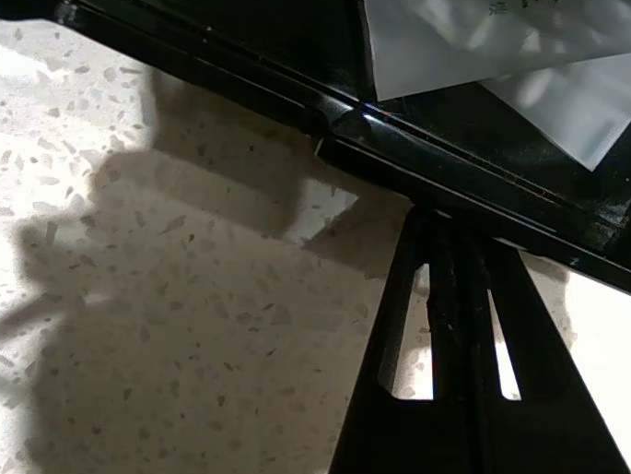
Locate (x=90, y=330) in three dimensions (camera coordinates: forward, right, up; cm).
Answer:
(16.4, -5.7, -2.4)

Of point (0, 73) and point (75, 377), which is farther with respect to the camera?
point (75, 377)

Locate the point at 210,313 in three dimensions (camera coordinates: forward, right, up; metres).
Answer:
(0.163, -0.027, -0.020)

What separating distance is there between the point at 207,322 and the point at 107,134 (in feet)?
0.17

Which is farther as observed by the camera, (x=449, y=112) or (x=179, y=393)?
(x=179, y=393)

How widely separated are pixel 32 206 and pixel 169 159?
34 mm

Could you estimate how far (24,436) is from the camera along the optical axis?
173 millimetres

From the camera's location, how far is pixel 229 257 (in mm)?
158

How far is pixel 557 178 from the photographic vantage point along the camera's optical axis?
4.97 inches

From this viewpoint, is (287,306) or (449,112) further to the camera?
(287,306)

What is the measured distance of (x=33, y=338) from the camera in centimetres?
16.4

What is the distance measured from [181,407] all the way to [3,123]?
84 mm

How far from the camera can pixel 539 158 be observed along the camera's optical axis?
0.12m

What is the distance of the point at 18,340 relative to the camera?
0.16m

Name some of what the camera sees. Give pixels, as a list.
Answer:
- packets (511,7)

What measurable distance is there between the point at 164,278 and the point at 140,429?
0.05m

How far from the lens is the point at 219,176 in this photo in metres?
0.15

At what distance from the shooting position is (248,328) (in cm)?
16.4
